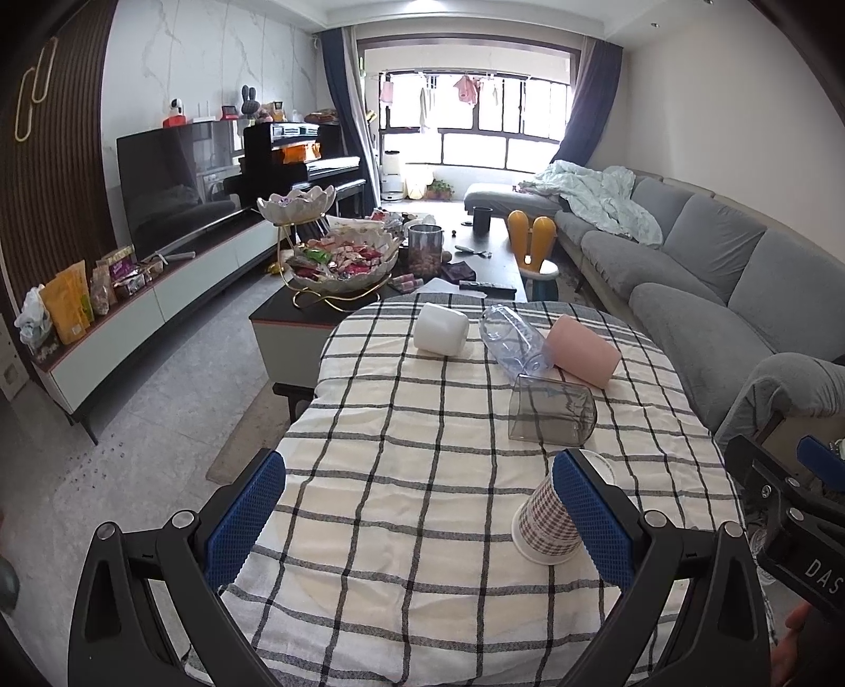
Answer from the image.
1. Would the pink cup at (x=581, y=352) need a longer hook than the plaid cup at (x=547, y=521) to pull it in to the camera?
Yes.
2. If the camera fired its flash, would the plaid cup at (x=547, y=521) catch less of that light than the white cup at (x=441, y=329)?
No.
